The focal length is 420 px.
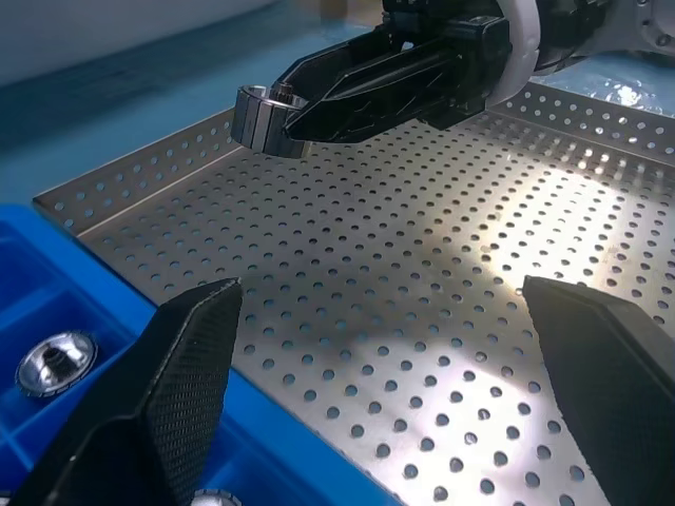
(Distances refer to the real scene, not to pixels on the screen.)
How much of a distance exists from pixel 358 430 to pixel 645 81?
1.635 ft

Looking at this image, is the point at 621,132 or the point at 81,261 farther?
the point at 621,132

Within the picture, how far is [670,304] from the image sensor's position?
9.85 inches

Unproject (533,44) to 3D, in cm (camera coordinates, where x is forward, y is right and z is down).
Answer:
(17.2, 8.2, -8.9)

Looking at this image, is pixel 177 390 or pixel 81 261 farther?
pixel 81 261

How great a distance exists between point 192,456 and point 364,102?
133 millimetres

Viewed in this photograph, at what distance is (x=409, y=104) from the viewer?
0.17m

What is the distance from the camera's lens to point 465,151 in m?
0.38

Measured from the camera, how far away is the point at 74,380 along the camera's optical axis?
0.602 ft

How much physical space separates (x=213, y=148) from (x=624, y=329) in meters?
0.34

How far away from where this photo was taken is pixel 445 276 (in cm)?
26.7

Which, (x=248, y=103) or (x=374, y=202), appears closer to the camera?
(x=248, y=103)

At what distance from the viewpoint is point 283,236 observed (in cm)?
29.0

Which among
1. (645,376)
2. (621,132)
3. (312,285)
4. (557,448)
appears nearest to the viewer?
(645,376)

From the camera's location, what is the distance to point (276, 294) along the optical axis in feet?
0.83

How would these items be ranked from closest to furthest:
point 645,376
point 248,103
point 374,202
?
point 645,376, point 248,103, point 374,202

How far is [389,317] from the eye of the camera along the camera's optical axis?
24.2 centimetres

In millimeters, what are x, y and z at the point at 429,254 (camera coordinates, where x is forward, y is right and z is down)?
(281, 62, -1)

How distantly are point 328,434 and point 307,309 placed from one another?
0.245 feet

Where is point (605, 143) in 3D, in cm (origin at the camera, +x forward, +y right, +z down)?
(38.3, 25.1, -10.6)

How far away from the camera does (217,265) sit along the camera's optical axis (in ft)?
0.89

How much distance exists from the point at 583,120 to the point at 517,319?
25.4 centimetres

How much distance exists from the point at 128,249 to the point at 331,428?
0.18 m
